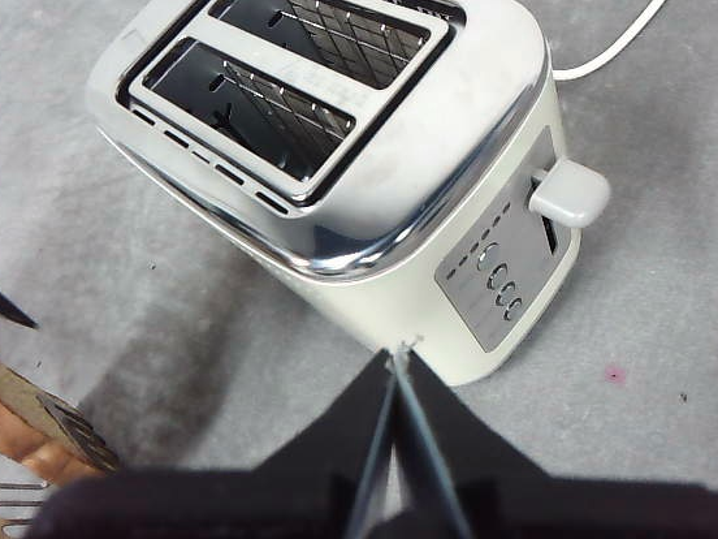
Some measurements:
<question>Is 300 mm more than the distance from the fingertips to the toaster located at (370,132)?</question>
<answer>Yes.</answer>
<question>Q: how far are the fingertips from the button located at (489,257) (mm)?</question>
<answer>137 mm.</answer>
<question>TCP to the bread located at (20,426), side/vertical/depth components (mm)?</question>
<answer>Left by 202 mm, down by 126 mm, forward by 138 mm.</answer>
